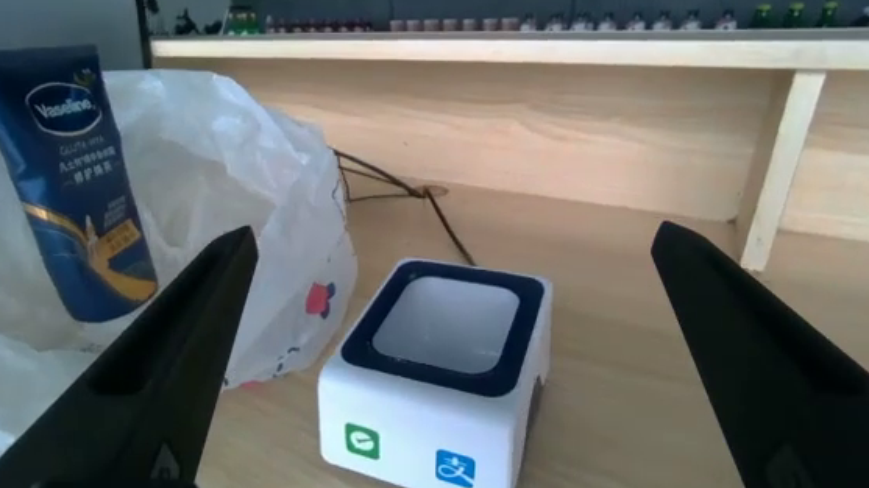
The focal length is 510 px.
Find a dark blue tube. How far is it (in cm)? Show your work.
Pixel: (39, 92)
Opposite edges: (25, 50), (130, 311)
Span in the image = sqrt((130 - 25)**2 + (311 - 50)**2) = 281 px
True span ~ 17.4 cm
Depth = focal length * true span / span in the image = 510 * 17.4 / 281 = 31.6 cm
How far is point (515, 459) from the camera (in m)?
0.23
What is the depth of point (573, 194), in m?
0.57
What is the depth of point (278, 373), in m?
0.31
